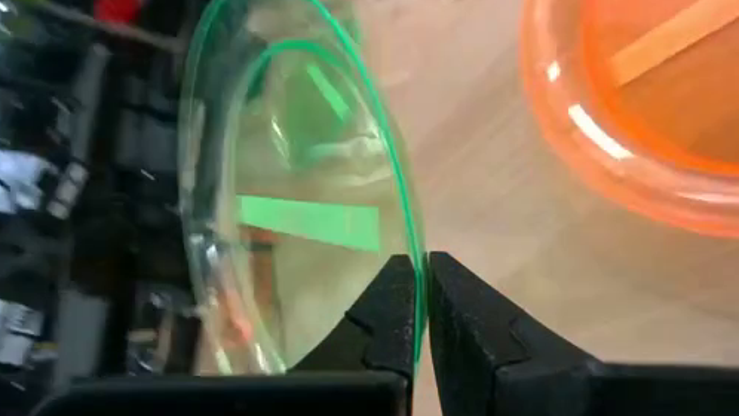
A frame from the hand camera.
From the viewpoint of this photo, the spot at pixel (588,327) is 16.5cm away.
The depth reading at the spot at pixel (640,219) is 15.5cm.
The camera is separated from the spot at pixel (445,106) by 23.7cm.
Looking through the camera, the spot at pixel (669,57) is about 15.0cm away.
